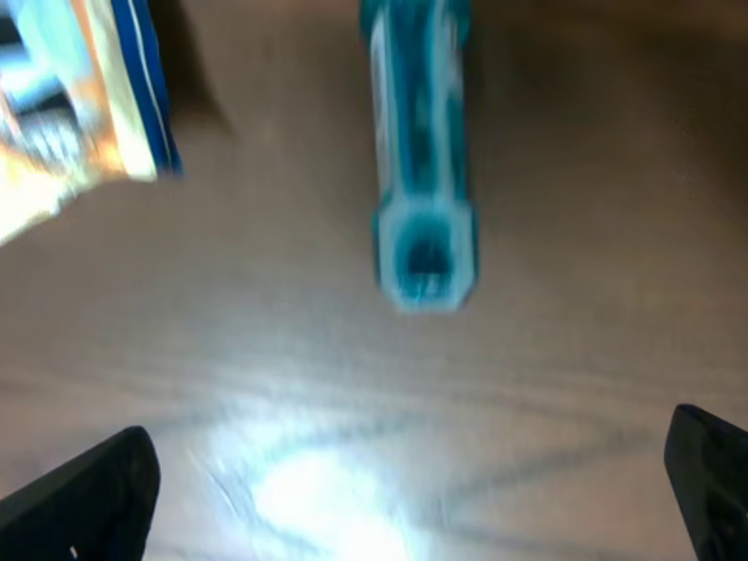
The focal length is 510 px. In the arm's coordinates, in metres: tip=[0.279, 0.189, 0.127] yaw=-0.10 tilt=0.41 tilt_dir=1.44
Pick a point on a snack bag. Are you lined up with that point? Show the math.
Snack bag: pixel (36, 108)
Going straight down, the gripper lands at: (394, 350)
Offset right in the picture ≈ -0.126 m
Offset up in the picture ≈ 0.092 m
Picture right, in the arm's axes = (cos(yaw), sin(yaw)) = (cos(-0.10), sin(-0.10)) = (0.995, -0.100)
Picture up, in the arm's axes = (-sin(yaw), cos(yaw)) = (0.100, 0.995)
Move = offset right × picture right + offset up × picture up = -0.126 × (0.995, -0.100) + 0.092 × (0.100, 0.995) = (-0.116, 0.104) m
New position = tip + move = (0.279, 0.189) + (-0.116, 0.104) = (0.163, 0.293) m
Distance to move = √((-0.116)² + 0.104²) = 0.156 m
Lined up (within 0.02 m)? 0.156 ≥ 0.02, so no
